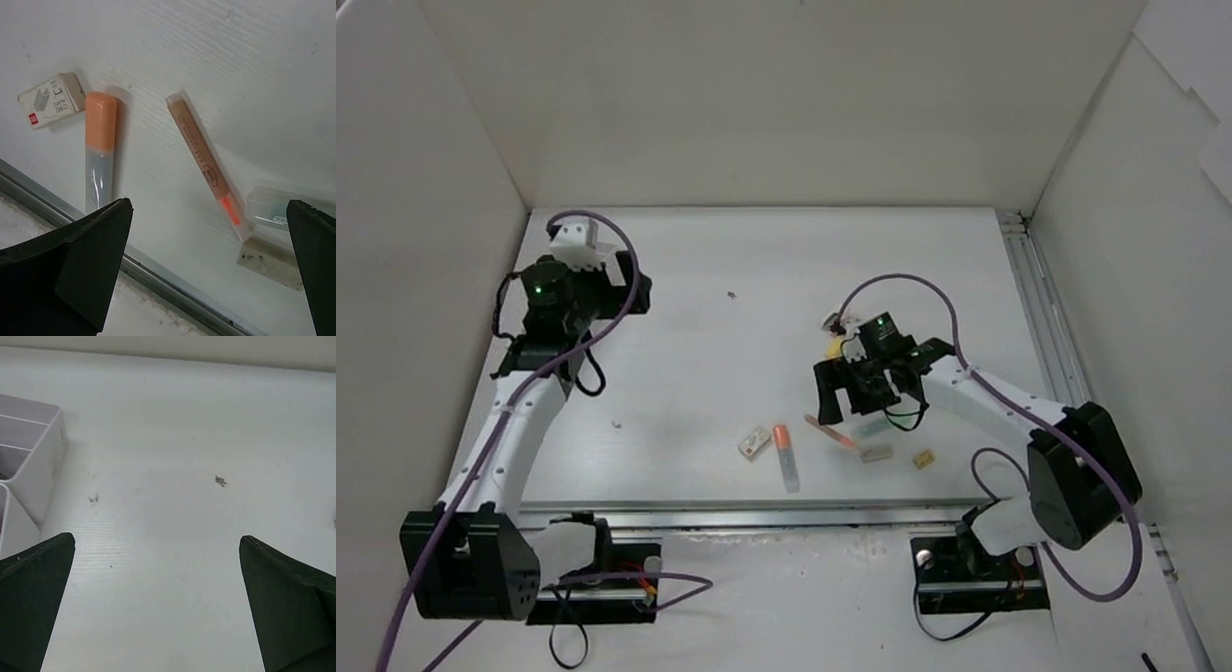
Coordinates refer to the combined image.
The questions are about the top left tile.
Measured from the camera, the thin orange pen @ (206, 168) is 199 mm away.
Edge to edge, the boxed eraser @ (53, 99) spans 29 mm.
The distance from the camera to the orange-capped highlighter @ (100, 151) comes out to 213 mm.
